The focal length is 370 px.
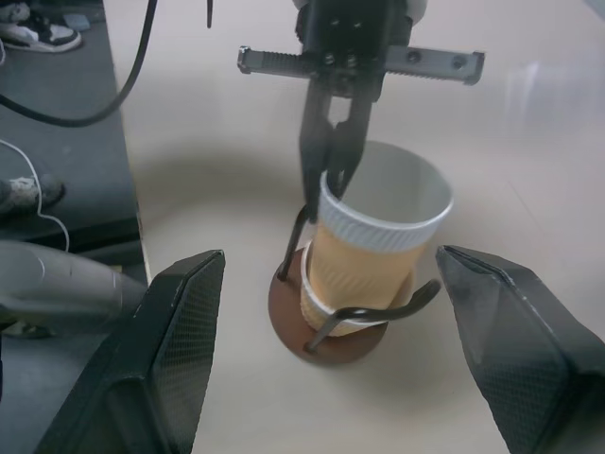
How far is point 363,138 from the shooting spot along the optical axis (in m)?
0.18

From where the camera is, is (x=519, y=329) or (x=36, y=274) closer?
(x=519, y=329)

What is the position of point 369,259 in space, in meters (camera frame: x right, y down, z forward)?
(0.036, 0.017, 0.190)

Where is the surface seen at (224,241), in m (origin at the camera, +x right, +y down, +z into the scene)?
(-0.064, 0.013, 0.328)

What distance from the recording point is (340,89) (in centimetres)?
17.2

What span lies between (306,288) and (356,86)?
0.445 feet

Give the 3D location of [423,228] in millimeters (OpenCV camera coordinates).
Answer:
(59, 1, 174)

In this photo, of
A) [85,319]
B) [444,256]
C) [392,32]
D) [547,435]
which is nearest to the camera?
[547,435]

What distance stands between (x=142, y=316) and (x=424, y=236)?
0.490 ft

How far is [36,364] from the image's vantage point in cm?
92.7

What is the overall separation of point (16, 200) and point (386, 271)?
116.2 centimetres

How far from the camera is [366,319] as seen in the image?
21.6 cm

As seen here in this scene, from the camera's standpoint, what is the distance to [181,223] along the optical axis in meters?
0.33

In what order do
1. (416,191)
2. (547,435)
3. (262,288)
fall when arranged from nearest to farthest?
(547,435) → (416,191) → (262,288)

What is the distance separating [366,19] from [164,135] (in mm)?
273

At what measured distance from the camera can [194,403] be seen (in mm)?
74

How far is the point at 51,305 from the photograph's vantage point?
0.43 metres

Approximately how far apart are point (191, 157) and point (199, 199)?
1.99 inches

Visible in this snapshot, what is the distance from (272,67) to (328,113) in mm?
37

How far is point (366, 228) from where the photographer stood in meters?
0.17

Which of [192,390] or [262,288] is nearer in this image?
[192,390]

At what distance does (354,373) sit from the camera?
0.29m

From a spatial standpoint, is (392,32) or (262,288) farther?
(262,288)
